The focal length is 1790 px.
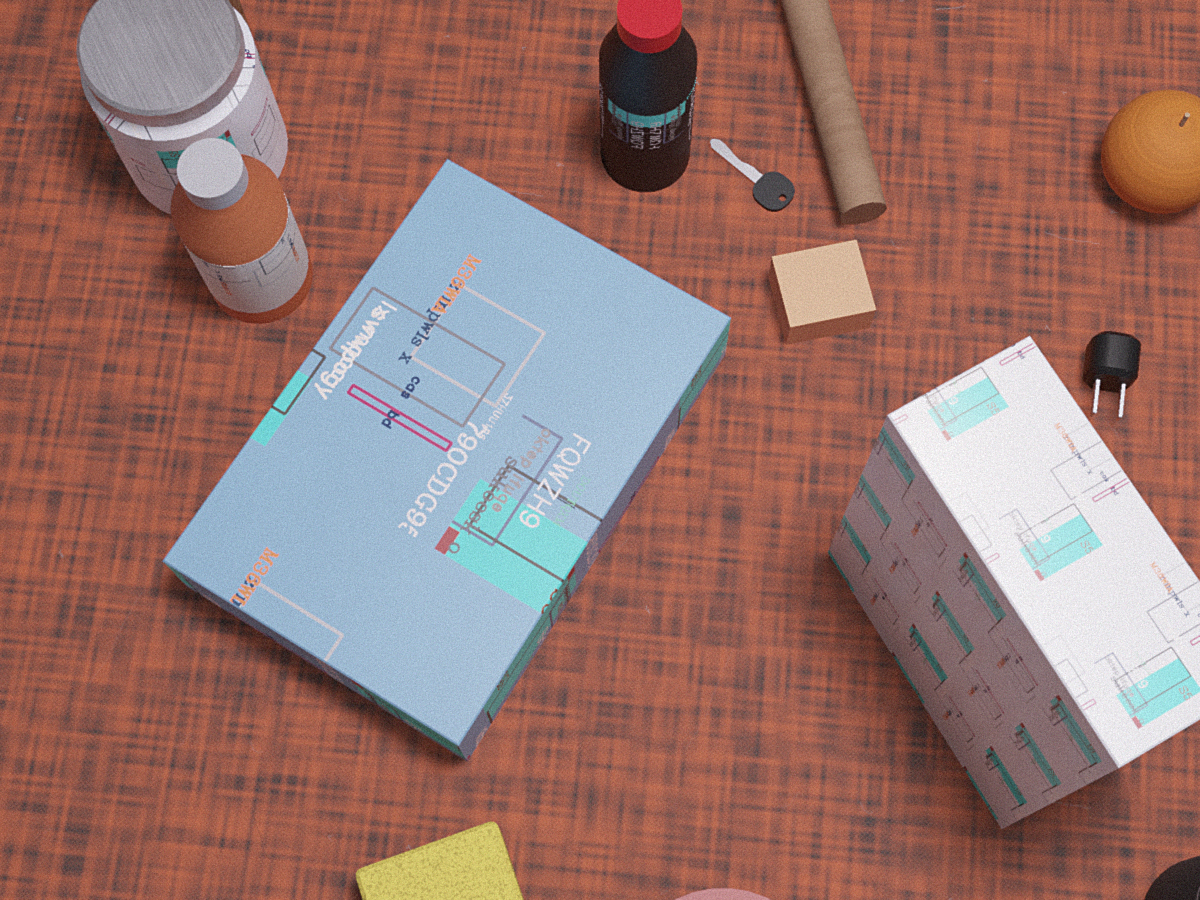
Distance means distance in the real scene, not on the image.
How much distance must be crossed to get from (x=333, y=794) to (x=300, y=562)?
114 millimetres

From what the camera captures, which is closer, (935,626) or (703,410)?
(935,626)

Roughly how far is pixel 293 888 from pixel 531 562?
0.621ft

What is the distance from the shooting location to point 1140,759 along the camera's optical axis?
85.3 cm

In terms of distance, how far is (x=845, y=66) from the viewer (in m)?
0.947

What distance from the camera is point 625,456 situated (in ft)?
2.783

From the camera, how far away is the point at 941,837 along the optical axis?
843mm

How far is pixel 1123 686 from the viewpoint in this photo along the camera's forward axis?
654 millimetres

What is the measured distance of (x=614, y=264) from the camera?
87.9 centimetres

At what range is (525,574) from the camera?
32.72 inches

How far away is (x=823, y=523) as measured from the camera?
891mm

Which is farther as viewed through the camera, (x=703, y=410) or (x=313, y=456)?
(x=703, y=410)

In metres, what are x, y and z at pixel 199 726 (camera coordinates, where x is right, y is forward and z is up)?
(-0.193, 0.863, -0.133)

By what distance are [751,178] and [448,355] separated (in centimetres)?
19.9

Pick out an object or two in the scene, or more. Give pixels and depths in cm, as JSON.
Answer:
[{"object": "bottle", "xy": [647, 95], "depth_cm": 85.2}, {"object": "block", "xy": [821, 292], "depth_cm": 90.2}]

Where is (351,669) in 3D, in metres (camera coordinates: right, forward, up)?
(-0.113, 0.818, -0.100)

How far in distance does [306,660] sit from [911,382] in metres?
0.333
